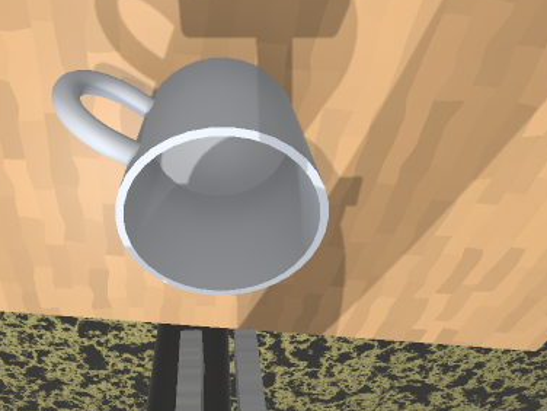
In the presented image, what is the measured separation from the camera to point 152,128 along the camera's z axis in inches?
5.45

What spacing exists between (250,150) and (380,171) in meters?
0.08

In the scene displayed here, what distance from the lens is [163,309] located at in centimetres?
28.5

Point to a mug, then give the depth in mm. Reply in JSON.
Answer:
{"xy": [207, 185], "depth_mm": 219}

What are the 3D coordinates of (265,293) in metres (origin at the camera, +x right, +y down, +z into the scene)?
(-0.008, 0.065, 0.286)

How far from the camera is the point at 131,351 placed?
170.9cm

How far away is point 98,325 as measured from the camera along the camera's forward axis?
1.57 metres

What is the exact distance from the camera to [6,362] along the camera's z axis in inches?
65.53

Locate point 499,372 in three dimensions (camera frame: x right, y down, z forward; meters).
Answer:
(1.070, 0.815, 2.080)

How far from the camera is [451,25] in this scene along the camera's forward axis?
0.19 metres

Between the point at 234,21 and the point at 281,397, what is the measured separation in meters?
2.19

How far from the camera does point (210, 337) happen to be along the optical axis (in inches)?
16.71

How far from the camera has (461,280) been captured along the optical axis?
0.980ft

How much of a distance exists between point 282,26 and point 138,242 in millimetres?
116
